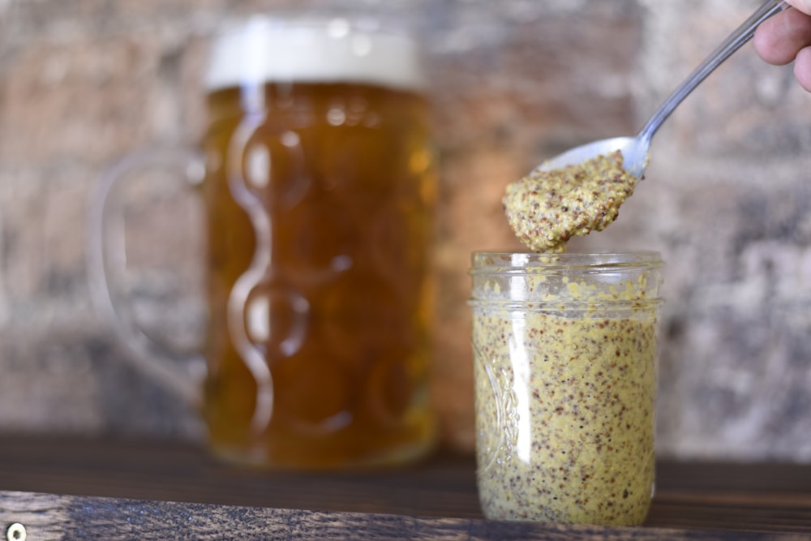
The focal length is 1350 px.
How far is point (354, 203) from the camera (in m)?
0.580
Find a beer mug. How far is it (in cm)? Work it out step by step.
Location: (303, 248)
Edges: (303, 465), (306, 21)
Span in the image = √((306 - 303)² + (465 - 21)²) = 444 px
Actual span ≈ 19.2 cm
Distance from the camera = focal length × actual span / span in the image = 1350 × 19.2 / 444 = 58.4 cm
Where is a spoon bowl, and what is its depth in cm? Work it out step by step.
Location: (604, 148)
Edges: (538, 166), (647, 152)
Span in the image = √((647 - 538)² + (166 - 152)²) = 110 px
Actual span ≈ 4.1 cm
Distance from the camera = focal length × actual span / span in the image = 1350 × 4.1 / 110 = 50.3 cm
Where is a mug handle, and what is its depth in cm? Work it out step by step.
Location: (111, 254)
Edges: (123, 159), (157, 380)
Span in the image = √((157 - 123)² + (380 - 159)²) = 224 px
Actual span ≈ 10.2 cm
Distance from the camera = focal length × actual span / span in the image = 1350 × 10.2 / 224 = 61.5 cm
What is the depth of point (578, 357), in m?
0.471
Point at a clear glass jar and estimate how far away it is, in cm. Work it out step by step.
Location: (564, 384)
Edges: (564, 255), (567, 522)
Span in the image = √((567 - 564)² + (522 - 255)²) = 267 px
Actual span ≈ 9.4 cm
Distance from the camera = focal length × actual span / span in the image = 1350 × 9.4 / 267 = 47.5 cm
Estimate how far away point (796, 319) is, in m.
0.585
